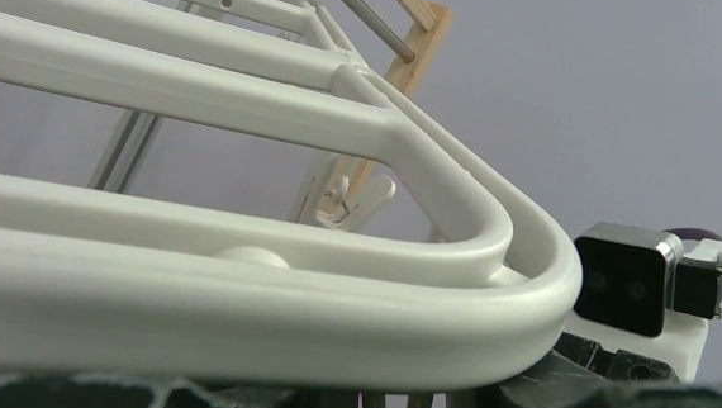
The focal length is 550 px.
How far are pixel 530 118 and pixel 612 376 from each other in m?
0.39

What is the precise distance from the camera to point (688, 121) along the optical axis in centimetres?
49.9

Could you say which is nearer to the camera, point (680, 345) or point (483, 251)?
point (483, 251)

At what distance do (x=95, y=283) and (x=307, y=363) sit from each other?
25 mm

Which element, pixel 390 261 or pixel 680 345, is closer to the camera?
pixel 390 261

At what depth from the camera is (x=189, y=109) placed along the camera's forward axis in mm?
137

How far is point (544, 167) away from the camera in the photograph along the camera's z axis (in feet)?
1.75

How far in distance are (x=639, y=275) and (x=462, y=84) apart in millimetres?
376

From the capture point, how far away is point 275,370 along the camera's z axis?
67mm

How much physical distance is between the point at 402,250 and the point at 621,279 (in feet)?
0.60

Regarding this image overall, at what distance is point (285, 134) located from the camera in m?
0.14

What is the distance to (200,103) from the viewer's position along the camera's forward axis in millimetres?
136

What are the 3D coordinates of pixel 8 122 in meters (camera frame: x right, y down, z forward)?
(-0.316, -0.074, 0.520)

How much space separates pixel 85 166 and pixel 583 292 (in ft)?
1.81

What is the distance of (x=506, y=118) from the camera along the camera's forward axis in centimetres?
54.9

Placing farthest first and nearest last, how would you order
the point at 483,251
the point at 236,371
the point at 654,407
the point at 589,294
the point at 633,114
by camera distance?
the point at 633,114
the point at 589,294
the point at 483,251
the point at 236,371
the point at 654,407

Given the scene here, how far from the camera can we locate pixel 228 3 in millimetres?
274

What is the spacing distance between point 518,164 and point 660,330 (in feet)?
1.09

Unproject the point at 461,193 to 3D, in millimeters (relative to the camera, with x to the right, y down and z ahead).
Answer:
(21, -2, 112)

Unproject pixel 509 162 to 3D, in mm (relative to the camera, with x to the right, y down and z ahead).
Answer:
(151, -42, 543)

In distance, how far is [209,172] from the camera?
0.63 metres

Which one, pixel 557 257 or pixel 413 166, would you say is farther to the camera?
pixel 413 166

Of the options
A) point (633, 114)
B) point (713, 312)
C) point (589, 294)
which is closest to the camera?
point (713, 312)
